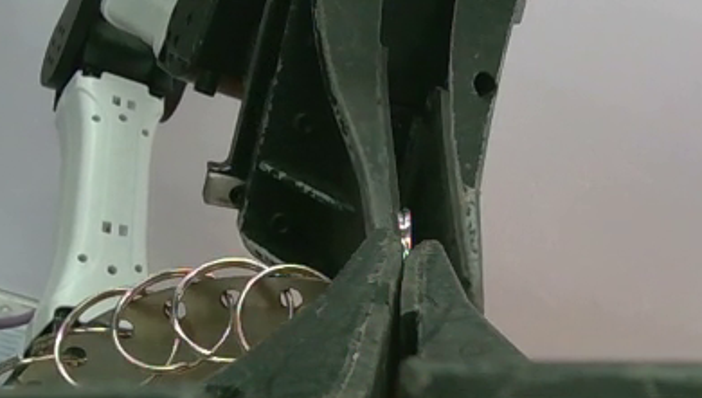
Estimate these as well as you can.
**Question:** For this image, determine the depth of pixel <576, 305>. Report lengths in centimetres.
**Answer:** 85.6 centimeters.

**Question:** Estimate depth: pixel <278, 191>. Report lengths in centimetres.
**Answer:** 22.5 centimeters.

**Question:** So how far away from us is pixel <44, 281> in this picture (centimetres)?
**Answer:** 76.8 centimeters.

